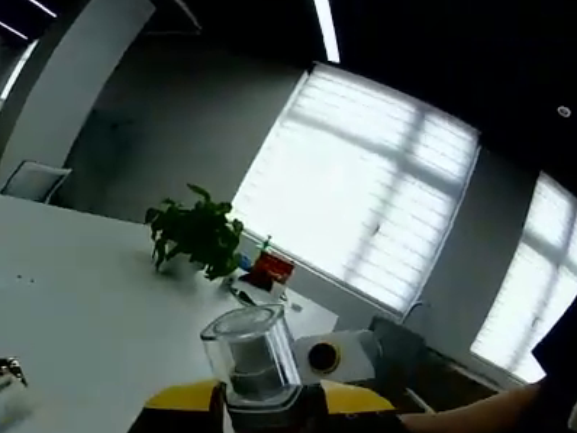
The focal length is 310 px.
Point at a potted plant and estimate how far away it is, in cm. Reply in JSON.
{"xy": [199, 235], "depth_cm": 103.1}
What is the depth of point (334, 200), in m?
2.535
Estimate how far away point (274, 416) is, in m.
0.102
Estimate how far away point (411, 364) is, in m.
1.650
